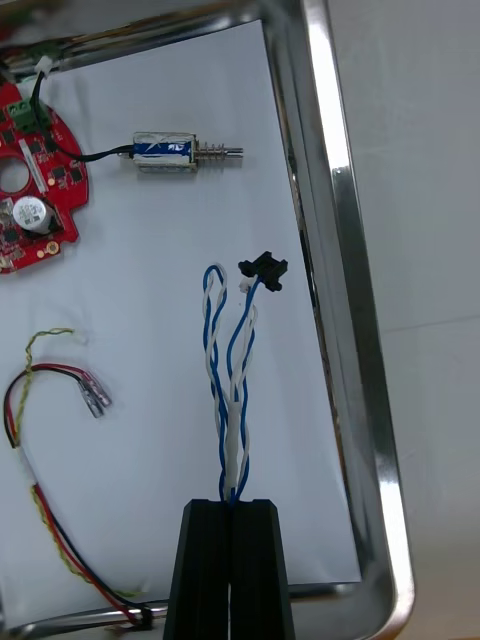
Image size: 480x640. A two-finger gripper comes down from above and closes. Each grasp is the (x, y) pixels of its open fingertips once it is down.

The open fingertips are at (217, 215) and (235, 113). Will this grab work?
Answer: No

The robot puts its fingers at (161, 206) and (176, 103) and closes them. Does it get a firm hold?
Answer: Yes

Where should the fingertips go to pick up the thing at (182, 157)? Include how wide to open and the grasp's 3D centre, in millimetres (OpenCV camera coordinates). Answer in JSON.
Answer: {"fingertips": [[176, 194], [177, 117]], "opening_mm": 37, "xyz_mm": [-27, -82, 197]}

